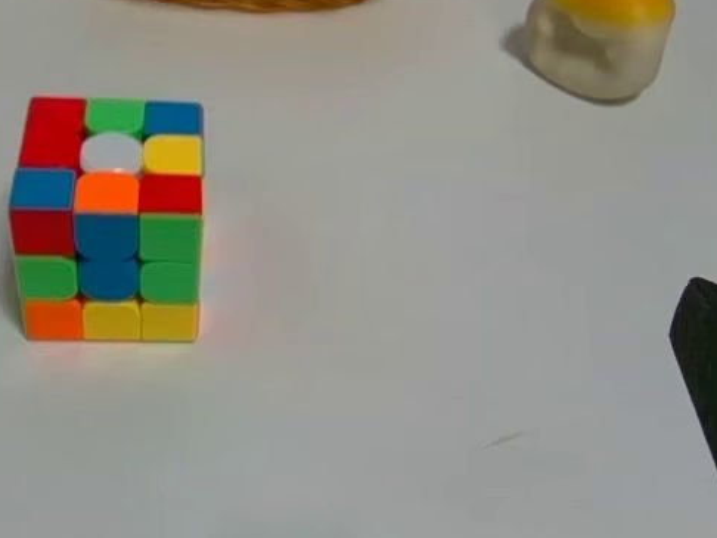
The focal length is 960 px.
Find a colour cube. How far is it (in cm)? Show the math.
Location: (106, 184)
Edges: (104, 339), (107, 98)
Apparent size = sqrt((107 - 104)^2 + (339 - 98)^2) = 241 px
Actual size: about 7.7 cm
Depth = focal length * actual size / apparent size = 960 * 7.7 / 241 = 30.7 cm
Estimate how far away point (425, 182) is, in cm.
38.2
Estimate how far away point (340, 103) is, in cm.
41.4
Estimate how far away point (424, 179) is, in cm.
38.3
